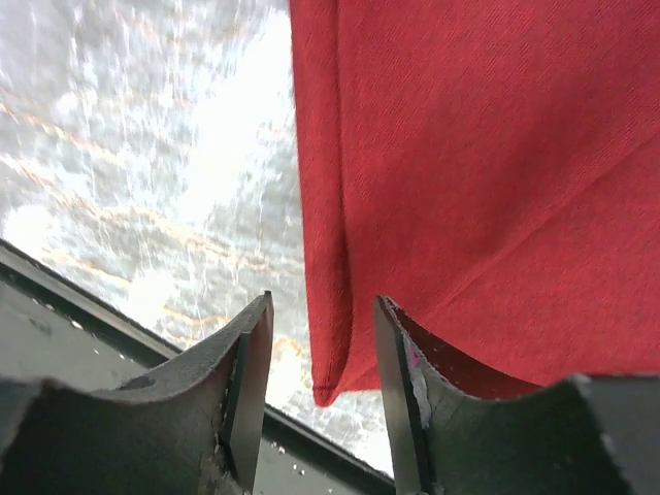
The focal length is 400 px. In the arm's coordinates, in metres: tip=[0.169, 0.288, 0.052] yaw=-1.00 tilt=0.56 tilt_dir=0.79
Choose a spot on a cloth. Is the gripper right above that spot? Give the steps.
Cloth: pixel (480, 141)
Spot straight below the gripper: (334, 268)
Gap right in the picture ≈ 0.058 m
Gap up in the picture ≈ 0.055 m
Picture right, in the arm's axes = (cos(yaw), sin(yaw)) = (cos(-1.00), sin(-1.00)) = (0.540, -0.841)
Picture up, in the arm's axes = (-sin(yaw), cos(yaw)) = (0.841, 0.540)
Move = gap right * picture right + gap up * picture up = 0.058 * (0.540, -0.841) + 0.055 * (0.841, 0.540) = (0.078, -0.019) m
Goal = tip + move = (0.169, 0.288) + (0.078, -0.019) = (0.247, 0.269) m
Length of the move = sqrt(0.078^2 + (-0.019)^2) = 0.080 m
Lined up (within 0.02 m)? 0.080 >= 0.02, so no
